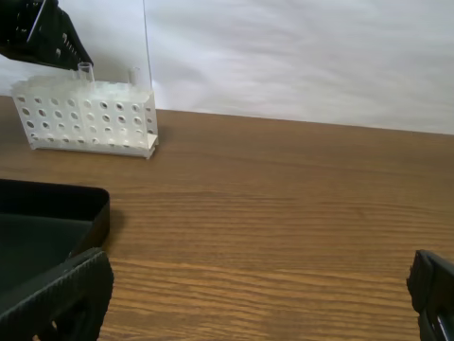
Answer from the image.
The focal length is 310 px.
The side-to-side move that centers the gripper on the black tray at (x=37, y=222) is 25.2 cm to the left.
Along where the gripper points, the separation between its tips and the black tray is 16.1 cm.
